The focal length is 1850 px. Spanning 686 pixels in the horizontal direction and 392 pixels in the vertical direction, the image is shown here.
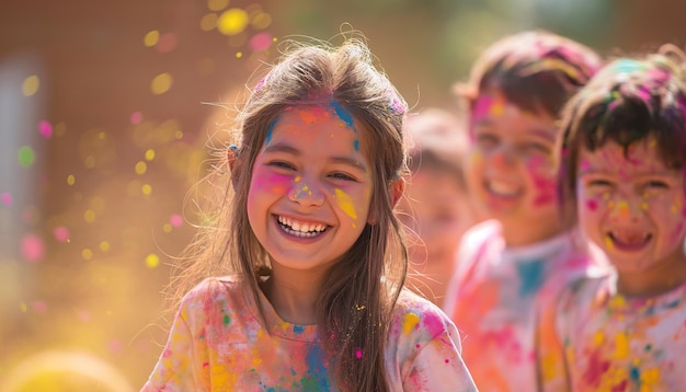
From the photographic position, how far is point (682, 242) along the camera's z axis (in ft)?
16.9

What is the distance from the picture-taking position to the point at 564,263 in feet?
20.5

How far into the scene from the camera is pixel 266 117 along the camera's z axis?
409 centimetres

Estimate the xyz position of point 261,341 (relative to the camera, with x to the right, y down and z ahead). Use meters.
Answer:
(-0.18, 0.31, 3.97)

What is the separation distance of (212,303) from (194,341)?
0.33 ft

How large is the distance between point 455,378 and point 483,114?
2.80 metres

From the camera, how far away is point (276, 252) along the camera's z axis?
401 centimetres

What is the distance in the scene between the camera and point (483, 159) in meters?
6.50

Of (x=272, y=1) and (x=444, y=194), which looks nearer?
(x=444, y=194)

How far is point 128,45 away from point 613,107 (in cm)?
907

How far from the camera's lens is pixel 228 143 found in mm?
4620

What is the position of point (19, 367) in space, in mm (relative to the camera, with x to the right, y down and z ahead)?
(-1239, 656, 7090)

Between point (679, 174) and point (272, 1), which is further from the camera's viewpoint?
point (272, 1)

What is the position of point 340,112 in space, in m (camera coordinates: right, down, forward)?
(-0.01, -0.18, 4.04)

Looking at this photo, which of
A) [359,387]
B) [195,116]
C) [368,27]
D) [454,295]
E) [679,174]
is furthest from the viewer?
[368,27]

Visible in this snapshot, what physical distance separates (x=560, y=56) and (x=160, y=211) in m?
3.46

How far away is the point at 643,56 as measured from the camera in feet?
19.5

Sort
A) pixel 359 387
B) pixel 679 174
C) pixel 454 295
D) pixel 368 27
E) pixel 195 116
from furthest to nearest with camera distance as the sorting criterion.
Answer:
1. pixel 368 27
2. pixel 195 116
3. pixel 454 295
4. pixel 679 174
5. pixel 359 387

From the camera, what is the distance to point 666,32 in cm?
1514

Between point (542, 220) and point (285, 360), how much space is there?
270 cm

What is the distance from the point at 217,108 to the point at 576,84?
4834 mm

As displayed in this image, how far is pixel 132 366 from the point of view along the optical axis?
6878mm

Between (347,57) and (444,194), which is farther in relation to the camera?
(444,194)
